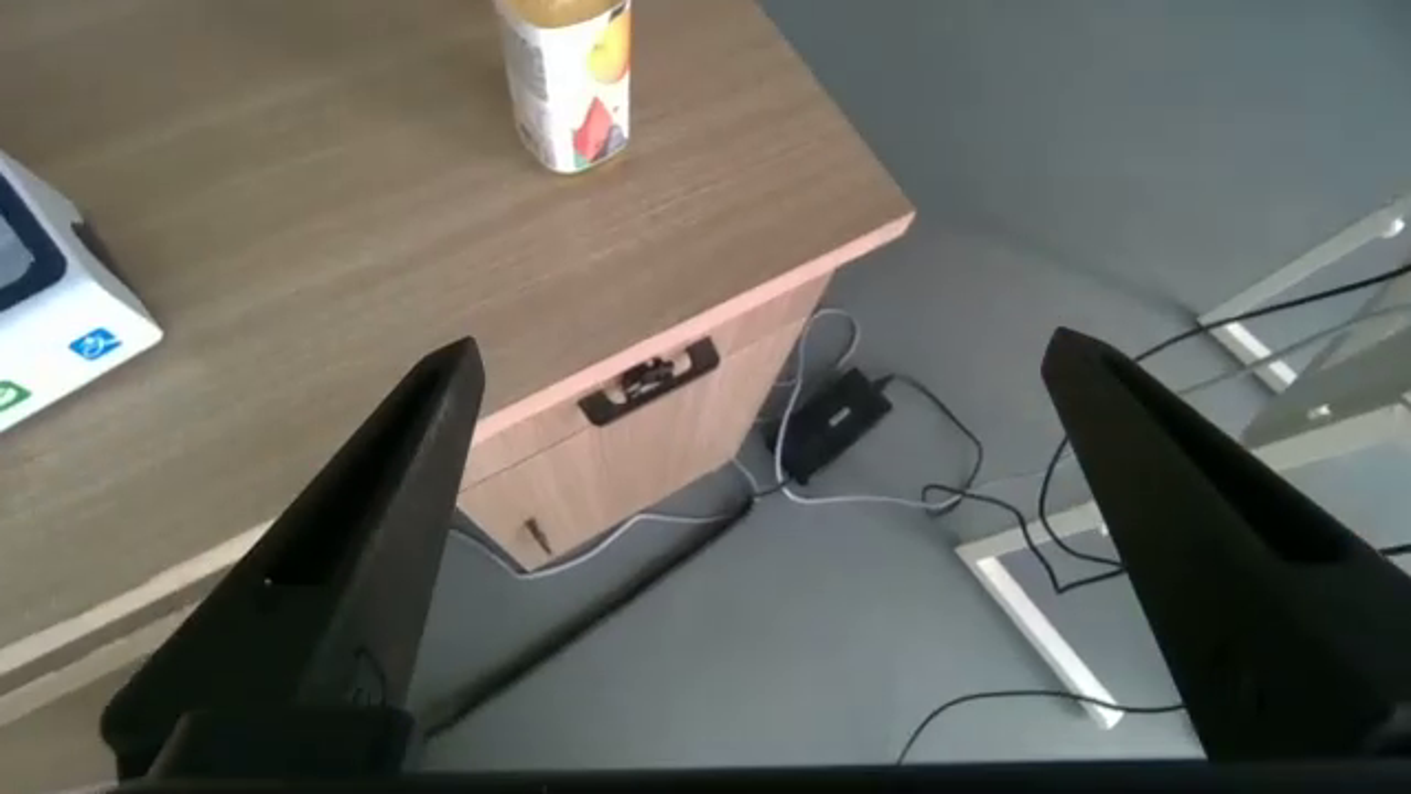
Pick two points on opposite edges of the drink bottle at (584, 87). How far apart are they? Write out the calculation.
Physical size ≈ 6.4 cm
Endpoints: (510, 87), (629, 87)
Size in pixels = 629 - 510 = 119 px
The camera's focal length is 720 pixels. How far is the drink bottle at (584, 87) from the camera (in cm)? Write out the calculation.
Depth = focal length × physical size / size in pixels = 720 × 6.4 / 119 = 38.7 cm
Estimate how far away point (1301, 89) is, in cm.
170.8
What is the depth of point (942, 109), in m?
1.55
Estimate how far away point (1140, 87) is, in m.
1.65
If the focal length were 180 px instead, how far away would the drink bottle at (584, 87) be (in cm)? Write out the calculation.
Depth = focal length × physical size / size in pixels = 180 × 6.4 / 119 = 9.7 cm
